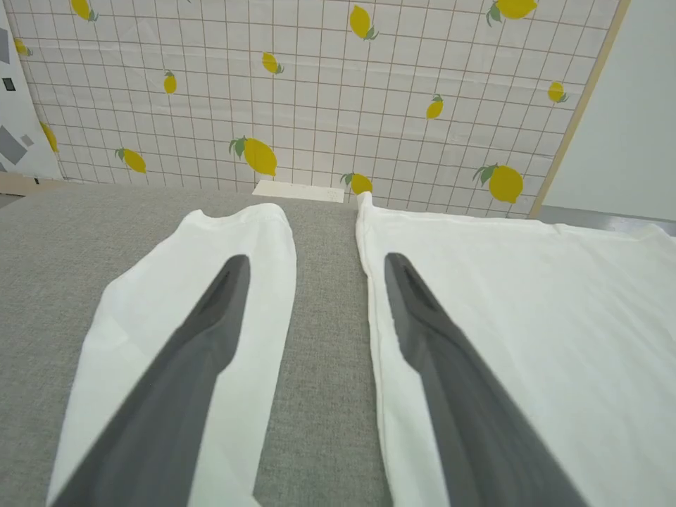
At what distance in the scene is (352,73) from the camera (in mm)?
718

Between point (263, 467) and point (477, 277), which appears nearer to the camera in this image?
point (263, 467)

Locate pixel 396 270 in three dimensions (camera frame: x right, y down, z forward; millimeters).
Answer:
(17, 5, 104)

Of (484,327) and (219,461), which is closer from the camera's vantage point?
(219,461)

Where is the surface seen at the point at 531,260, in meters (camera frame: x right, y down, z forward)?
(0.154, 0.005, 0.290)

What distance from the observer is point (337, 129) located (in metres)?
0.790

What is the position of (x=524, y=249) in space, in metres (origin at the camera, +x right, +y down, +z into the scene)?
(0.156, -0.004, 0.305)

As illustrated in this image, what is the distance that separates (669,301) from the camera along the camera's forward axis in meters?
0.263

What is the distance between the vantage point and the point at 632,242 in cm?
33.9

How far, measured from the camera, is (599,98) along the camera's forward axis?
35.57 inches

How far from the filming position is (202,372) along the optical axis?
0.252 ft

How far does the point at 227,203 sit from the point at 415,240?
0.180 metres

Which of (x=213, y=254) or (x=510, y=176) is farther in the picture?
(x=510, y=176)

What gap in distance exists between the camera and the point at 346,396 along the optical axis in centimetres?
17.2

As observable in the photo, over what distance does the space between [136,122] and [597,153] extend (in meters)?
1.227

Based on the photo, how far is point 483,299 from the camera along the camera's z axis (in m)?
0.242

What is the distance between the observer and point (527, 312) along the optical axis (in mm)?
235

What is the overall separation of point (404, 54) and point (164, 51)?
0.516 metres

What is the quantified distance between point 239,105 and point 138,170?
13.78 inches

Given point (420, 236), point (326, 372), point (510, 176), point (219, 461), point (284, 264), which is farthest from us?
point (510, 176)

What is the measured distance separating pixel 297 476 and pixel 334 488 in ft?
0.050

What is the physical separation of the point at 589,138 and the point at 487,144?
1.265 ft

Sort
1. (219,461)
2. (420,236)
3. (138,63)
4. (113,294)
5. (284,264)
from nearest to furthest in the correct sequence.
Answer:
(219,461) < (113,294) < (284,264) < (420,236) < (138,63)
